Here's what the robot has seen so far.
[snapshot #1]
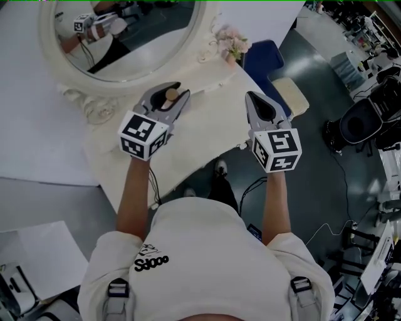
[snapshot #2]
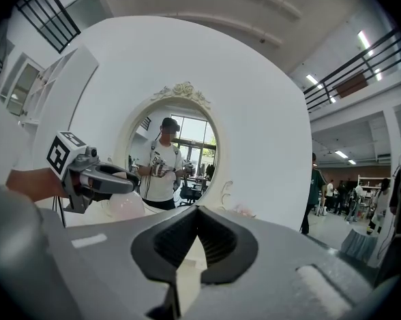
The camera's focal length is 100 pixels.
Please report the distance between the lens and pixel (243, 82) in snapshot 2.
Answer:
roughly 50.6 centimetres
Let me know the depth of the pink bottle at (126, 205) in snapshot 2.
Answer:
roughly 15.7 centimetres
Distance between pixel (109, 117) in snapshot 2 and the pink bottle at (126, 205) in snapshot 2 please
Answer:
roughly 52.8 centimetres
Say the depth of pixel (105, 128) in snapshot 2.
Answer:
roughly 40.6 centimetres
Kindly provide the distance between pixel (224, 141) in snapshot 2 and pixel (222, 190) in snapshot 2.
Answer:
roughly 22.4 centimetres
